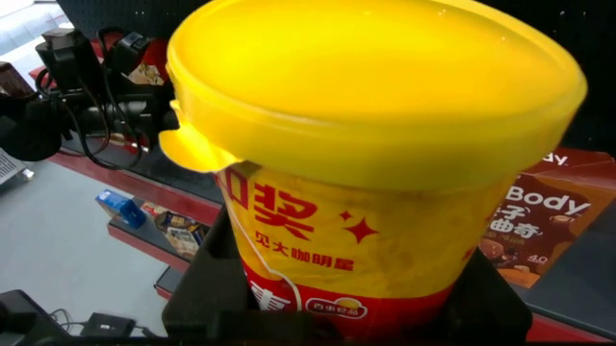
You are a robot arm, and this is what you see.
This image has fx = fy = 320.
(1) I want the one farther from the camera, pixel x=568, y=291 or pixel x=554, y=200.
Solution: Pixel x=568, y=291 is further away.
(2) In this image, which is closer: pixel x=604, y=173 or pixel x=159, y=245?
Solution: It looks like pixel x=604, y=173 is nearer.
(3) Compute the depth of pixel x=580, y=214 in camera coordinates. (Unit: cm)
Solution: Approximately 21.2 cm.
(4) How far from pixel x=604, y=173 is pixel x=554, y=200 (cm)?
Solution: roughly 3.1 cm
